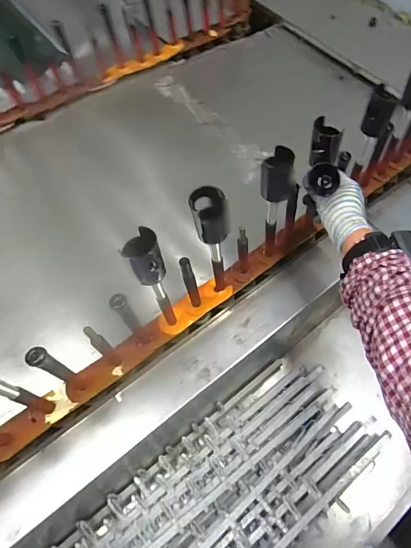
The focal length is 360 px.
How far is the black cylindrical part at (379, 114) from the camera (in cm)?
55.0
